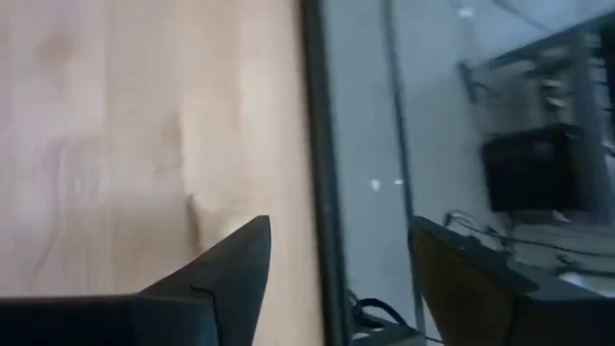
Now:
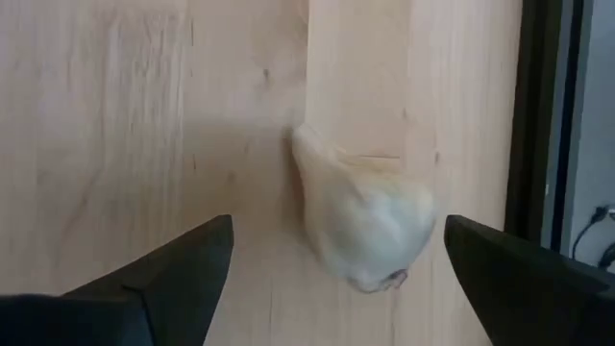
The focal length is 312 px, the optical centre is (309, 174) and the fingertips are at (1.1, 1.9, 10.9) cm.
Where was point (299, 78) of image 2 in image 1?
[177, 165]
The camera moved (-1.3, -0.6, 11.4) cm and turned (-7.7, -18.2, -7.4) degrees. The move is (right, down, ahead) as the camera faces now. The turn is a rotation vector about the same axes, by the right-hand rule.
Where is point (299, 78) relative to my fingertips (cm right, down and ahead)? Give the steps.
Same point in image 1: (177, 165)
Lens distortion: small
Without the rotation = (177, 165) rotated by (7.7, 18.2, 7.4) degrees = (287, 115)
Shift in y = 115 - 78 = 37 px
Pixels from centre = 115 - 174 = -59 px
Depth = (focal length * move down - pixels from centre * move ahead) / shift = (312 * (-0.6) - (-59) * 11.4) / 37 = (-187.2 - (-672.6)) / 37 = 485.4 / 37 = 13.1 cm
Right of the camera = (x - centre x) * depth / focal length = (299 - 309) * 13.1 / 312 = -0.4 cm
Down from the camera = (y - centre y) * depth / focal length = (78 - 174) * 13.1 / 312 = -4.0 cm
Offset = (right, down, depth) - fingertips = (-0.4, -4.0, 13.1) - (1.1, 1.9, 10.9) = (-1.5, -5.9, 2.2) cm
Would closing now pinch that exact spot? no
